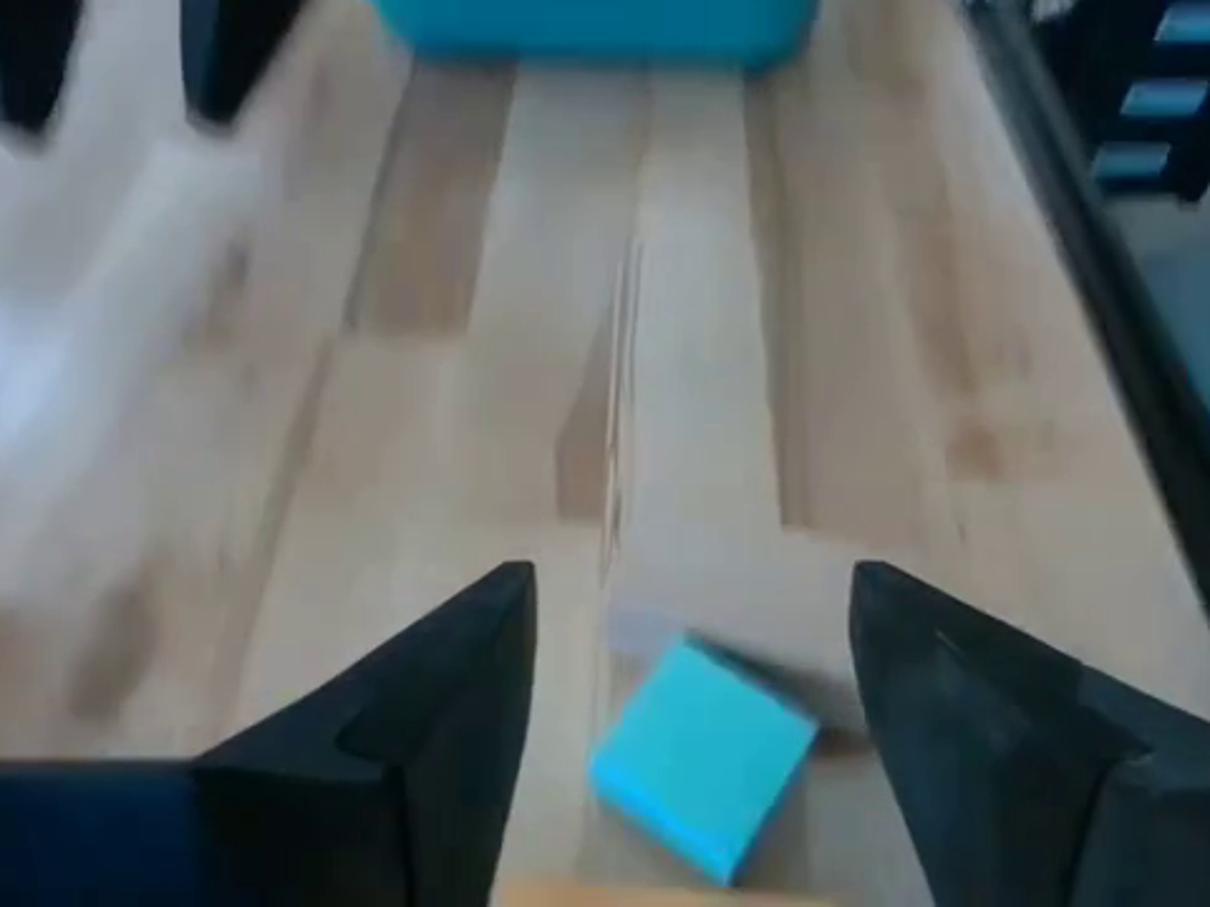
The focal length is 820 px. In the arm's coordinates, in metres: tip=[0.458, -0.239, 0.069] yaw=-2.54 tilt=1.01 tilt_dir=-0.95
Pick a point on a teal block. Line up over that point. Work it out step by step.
Teal block: at (697, 741)
Where the gripper would land: (695, 720)
Offset right in the image: about 0.000 m
Offset up in the image: about -0.004 m
Image right, in the arm's axes = (cos(yaw), sin(yaw)) = (cos(-2.54), sin(-2.54)) = (-0.824, -0.566)
Image up, in the arm's axes = (-sin(yaw), cos(yaw)) = (0.566, -0.824)
Move = offset right * image right + offset up * image up = 0.000 * (-0.824, -0.566) + (-0.004) * (0.566, -0.824) = (-0.002, 0.003) m
New position = tip + move = (0.458, -0.239) + (-0.002, 0.003) = (0.456, -0.236) m
Distance to move = sqrt((-0.002)^2 + 0.003^2) = 0.004 m
Lined up already (within 0.02 m)? 0.004 < 0.02, so yes
